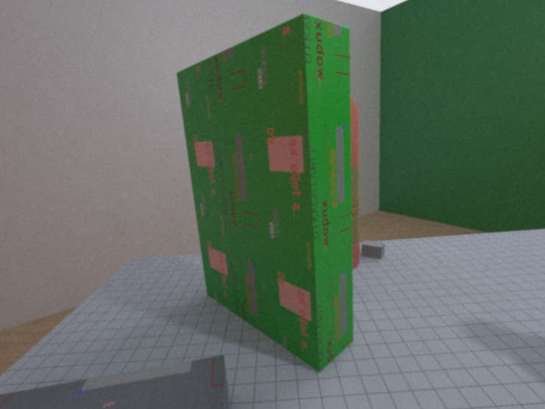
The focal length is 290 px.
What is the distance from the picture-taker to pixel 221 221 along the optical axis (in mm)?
328

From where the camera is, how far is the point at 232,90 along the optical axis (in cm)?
26.5

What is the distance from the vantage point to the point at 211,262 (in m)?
0.37

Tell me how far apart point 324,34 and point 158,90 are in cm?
239.5

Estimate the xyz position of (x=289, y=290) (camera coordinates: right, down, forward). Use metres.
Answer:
(0.015, 0.078, 0.264)

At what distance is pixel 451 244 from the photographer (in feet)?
1.64

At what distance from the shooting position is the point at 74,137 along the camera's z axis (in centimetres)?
203.4

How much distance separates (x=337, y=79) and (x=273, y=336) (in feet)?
0.81

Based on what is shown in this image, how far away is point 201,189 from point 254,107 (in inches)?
5.44

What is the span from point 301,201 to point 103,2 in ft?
8.33

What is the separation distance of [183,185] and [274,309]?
2358 millimetres

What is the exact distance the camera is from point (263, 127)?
9.59 inches

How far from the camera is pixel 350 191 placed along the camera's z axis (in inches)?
10.00

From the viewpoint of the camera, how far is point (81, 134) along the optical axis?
6.733ft

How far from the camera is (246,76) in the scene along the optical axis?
247 mm

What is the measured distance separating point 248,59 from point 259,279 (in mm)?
203

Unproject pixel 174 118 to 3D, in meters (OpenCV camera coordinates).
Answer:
(-0.795, -0.702, 2.378)

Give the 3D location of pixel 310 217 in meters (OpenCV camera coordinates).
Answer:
(0.029, 0.010, 0.226)
